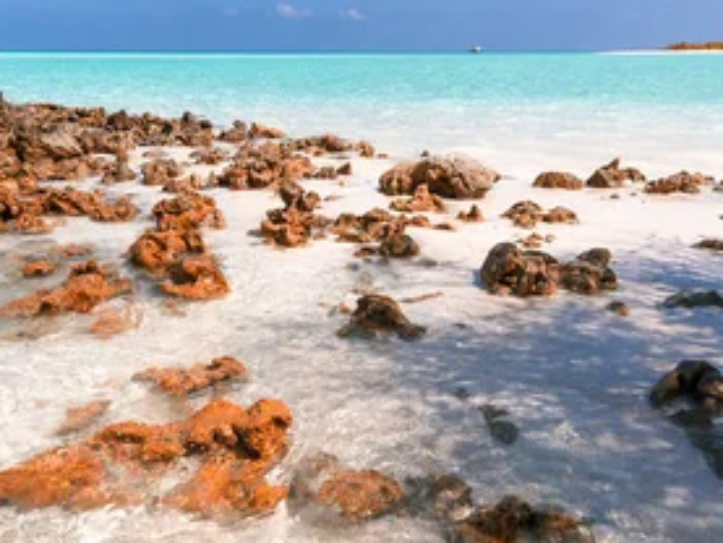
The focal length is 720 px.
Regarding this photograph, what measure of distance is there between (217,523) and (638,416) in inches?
125

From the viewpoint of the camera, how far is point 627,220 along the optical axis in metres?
12.0

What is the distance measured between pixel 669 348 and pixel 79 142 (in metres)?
17.3

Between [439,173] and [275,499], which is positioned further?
[439,173]

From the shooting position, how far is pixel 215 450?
15.7 ft

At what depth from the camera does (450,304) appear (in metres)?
7.91

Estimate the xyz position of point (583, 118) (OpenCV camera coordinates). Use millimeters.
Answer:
(8616, -5838, 29533)

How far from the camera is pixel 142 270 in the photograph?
906 cm

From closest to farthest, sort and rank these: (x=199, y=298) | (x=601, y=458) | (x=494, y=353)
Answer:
(x=601, y=458) < (x=494, y=353) < (x=199, y=298)

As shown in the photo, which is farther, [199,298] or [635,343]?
[199,298]

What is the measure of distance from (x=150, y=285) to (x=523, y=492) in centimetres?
551

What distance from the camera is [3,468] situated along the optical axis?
4.61 meters

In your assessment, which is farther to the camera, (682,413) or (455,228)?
(455,228)

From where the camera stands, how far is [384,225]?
10938 mm

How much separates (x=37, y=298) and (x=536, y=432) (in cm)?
543

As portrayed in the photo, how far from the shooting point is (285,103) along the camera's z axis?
3716 centimetres

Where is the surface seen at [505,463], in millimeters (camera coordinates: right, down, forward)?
(948, 1280, 4733)

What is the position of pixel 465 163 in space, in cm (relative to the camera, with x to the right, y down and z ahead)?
(197, -201, 1420)

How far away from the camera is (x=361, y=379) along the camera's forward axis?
6.00 metres

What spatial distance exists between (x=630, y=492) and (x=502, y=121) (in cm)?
2525

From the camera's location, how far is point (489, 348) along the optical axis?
6670 mm

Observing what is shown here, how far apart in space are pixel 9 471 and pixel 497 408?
3472mm

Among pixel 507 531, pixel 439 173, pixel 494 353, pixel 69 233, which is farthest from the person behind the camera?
pixel 439 173
